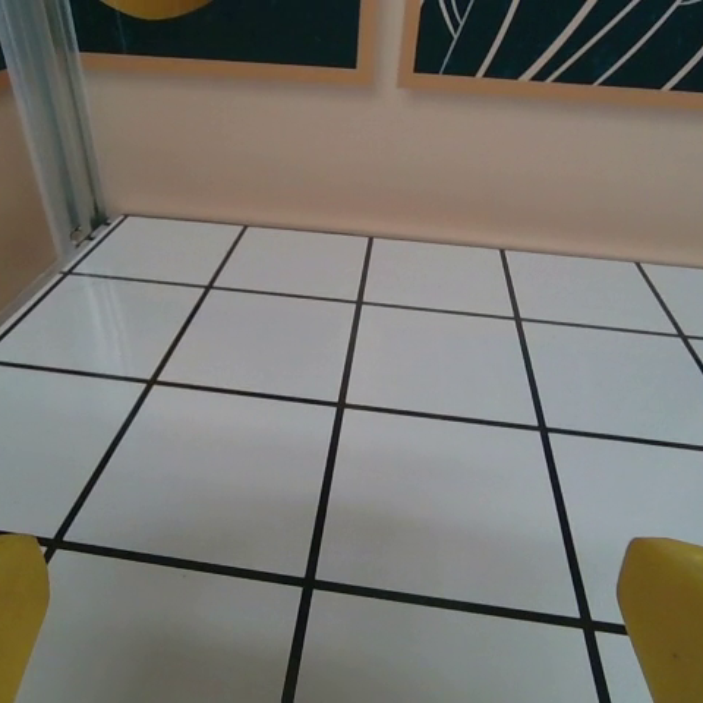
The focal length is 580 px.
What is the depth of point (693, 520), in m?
0.24
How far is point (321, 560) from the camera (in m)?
0.22
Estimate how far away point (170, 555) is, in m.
0.22
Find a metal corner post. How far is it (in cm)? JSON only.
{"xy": [56, 116], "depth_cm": 45.0}
